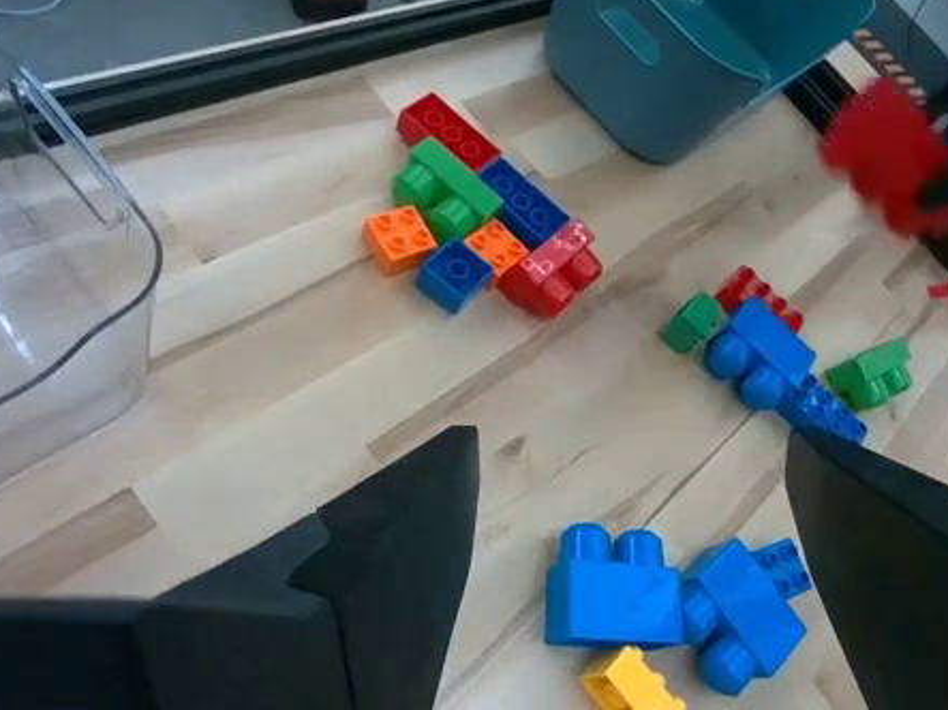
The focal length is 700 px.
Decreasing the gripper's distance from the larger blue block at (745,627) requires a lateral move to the right.
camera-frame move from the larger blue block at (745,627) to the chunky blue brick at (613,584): 72mm to the left, 31mm up and 21mm back
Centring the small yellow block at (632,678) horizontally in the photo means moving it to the left.
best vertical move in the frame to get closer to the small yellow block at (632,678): down
